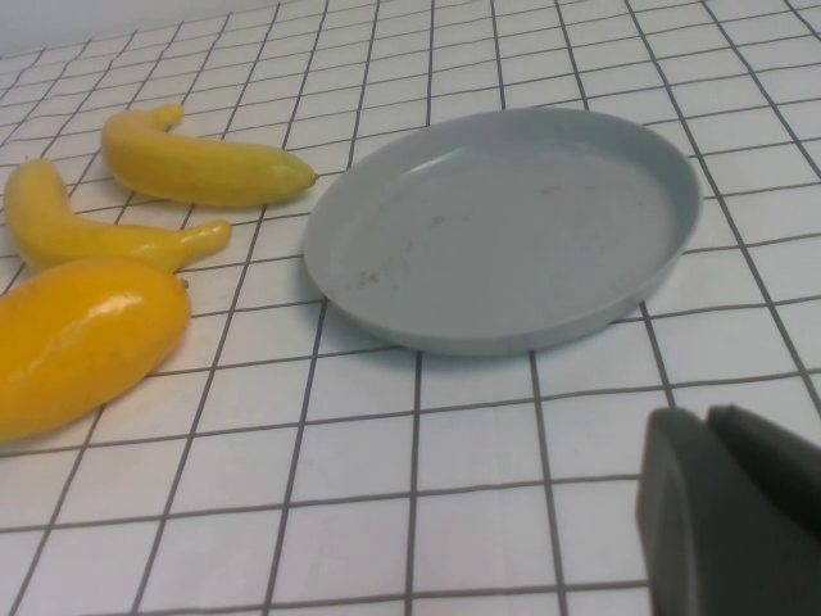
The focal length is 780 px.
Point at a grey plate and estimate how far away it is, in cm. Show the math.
Position in the image: (513, 230)
Edge pixels: (306, 269), (701, 195)
Apparent size = √((701 − 306)² + (269 − 195)²) = 402 px
True size ≈ 18.4 cm
Depth = focal length × true size / apparent size = 780 × 18.4 / 402 = 35.7 cm
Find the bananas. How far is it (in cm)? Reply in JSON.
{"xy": [194, 161], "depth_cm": 44.8}
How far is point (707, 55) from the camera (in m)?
0.487
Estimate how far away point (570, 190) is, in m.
0.402
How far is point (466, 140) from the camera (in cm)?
45.2
